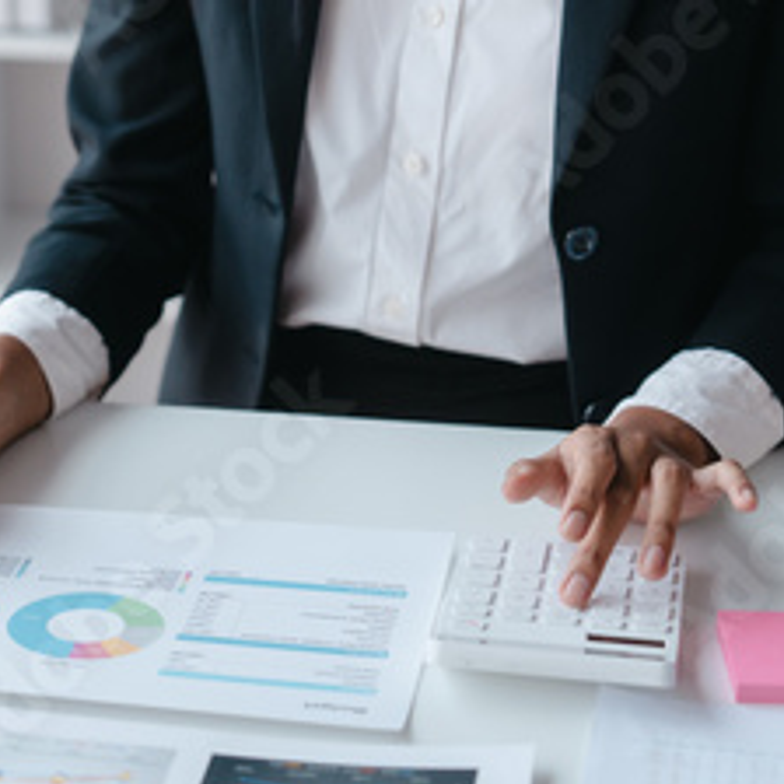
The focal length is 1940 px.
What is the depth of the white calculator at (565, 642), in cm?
101.4
